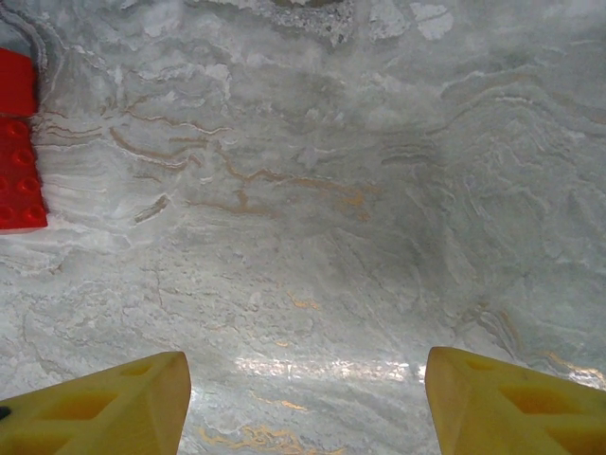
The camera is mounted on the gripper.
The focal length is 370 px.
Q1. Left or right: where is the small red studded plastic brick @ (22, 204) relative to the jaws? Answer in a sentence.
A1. For alignment with the small red studded plastic brick @ (22, 204), the direction of travel is left.

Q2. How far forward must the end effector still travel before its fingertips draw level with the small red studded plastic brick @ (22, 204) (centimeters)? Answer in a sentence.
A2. The along-axis distance from the fingertips to the small red studded plastic brick @ (22, 204) works out to 12.5 cm.

